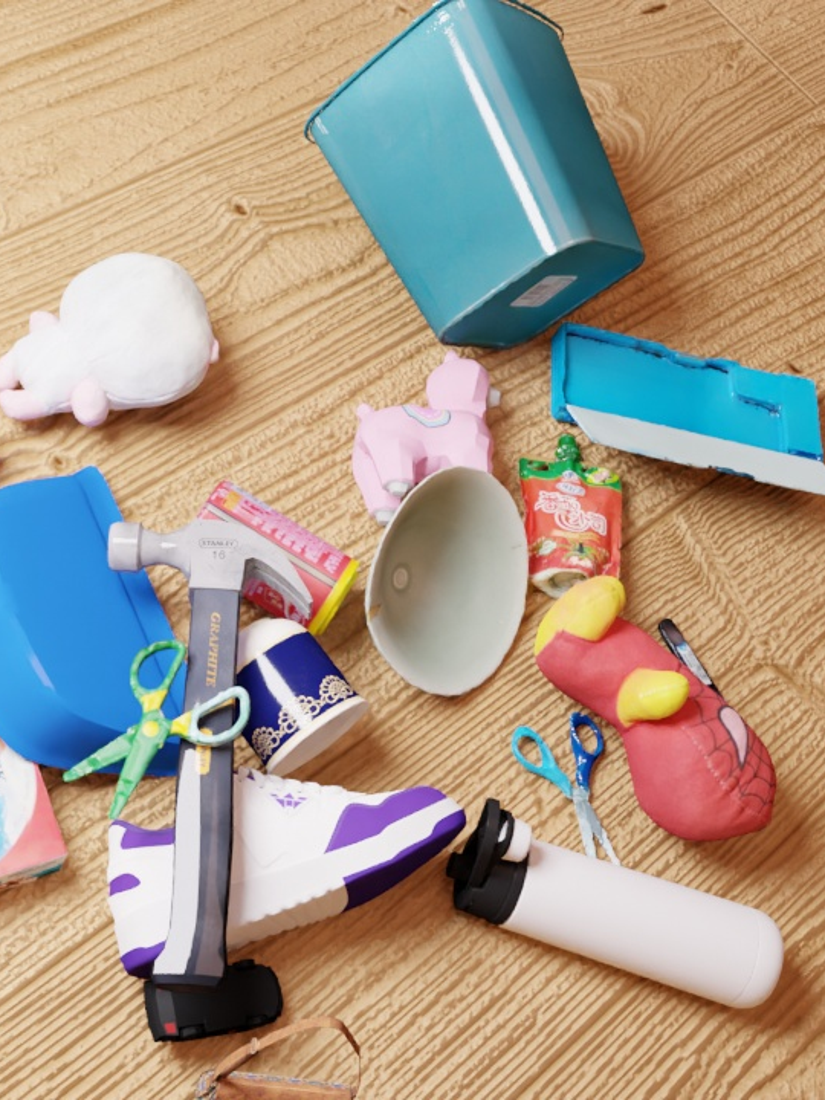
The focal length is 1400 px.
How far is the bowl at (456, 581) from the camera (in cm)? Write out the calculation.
Edges: (446, 468), (446, 696)
Physical size across the line of sight ≈ 17.0 cm
Apparent size = 696 - 468 = 228 px
Distance from the camera = focal length * physical size / apparent size = 1400 * 17.0 / 228 = 104.4 cm
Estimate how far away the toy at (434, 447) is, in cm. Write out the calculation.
Edges: (352, 471), (499, 396)
Physical size across the line of sight ≈ 13.2 cm
Apparent size = sqrt((499 - 352)^2 + (471 - 396)^2) = 165 px
Distance from the camera = focal length * physical size / apparent size = 1400 * 13.2 / 165 = 112.0 cm
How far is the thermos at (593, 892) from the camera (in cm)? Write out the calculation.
Edges: (454, 851), (774, 983)
Physical size across the line of sight ≈ 23.5 cm
Apparent size = sqrt((774 - 454)^2 + (983 - 851)^2) = 346 px
Distance from the camera = focal length * physical size / apparent size = 1400 * 23.5 / 346 = 95.1 cm
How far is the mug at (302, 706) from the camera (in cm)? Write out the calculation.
Edges: (242, 628), (335, 742)
Physical size across the line of sight ≈ 10.3 cm
Apparent size = sqrt((335 - 242)^2 + (742 - 628)^2) = 147 px
Distance from the camera = focal length * physical size / apparent size = 1400 * 10.3 / 147 = 98.1 cm
